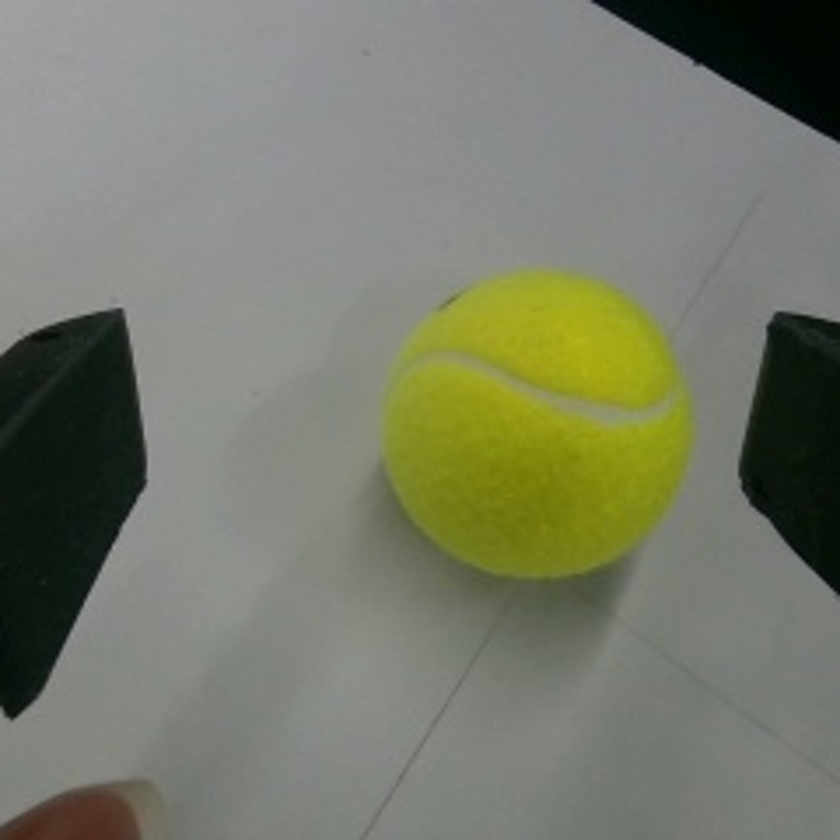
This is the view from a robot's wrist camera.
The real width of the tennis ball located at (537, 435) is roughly 0.059 m.
